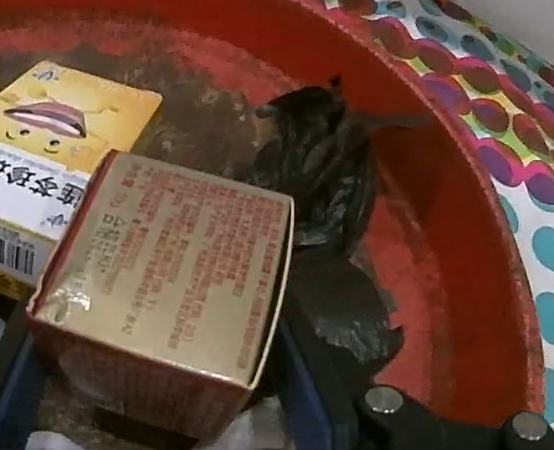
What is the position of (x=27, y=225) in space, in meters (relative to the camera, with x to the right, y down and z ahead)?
(-0.058, 0.001, 0.110)

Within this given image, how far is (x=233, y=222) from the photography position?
0.10 metres

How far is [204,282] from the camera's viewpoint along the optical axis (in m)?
0.09

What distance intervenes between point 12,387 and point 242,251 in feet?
0.16

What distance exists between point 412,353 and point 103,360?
127 millimetres

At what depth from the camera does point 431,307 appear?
19.4cm

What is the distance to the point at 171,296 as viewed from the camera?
0.300 ft

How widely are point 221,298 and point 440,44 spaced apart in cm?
27.0

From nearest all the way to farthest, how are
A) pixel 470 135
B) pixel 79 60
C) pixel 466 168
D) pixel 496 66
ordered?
pixel 466 168, pixel 79 60, pixel 470 135, pixel 496 66

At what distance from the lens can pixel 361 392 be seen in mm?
86

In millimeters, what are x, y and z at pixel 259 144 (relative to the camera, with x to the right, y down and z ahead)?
(-7, -34, 215)

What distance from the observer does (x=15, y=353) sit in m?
0.08

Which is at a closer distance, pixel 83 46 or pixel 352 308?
pixel 352 308

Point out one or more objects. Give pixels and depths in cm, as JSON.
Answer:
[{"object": "black bag", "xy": [317, 161], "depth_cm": 15.7}, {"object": "yellow box", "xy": [33, 186], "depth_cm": 12.0}, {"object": "red basin", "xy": [485, 186], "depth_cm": 18.5}]

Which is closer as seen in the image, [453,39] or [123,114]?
[123,114]

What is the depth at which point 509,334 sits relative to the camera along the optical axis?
161 mm

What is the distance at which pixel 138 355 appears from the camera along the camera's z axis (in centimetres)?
8.4
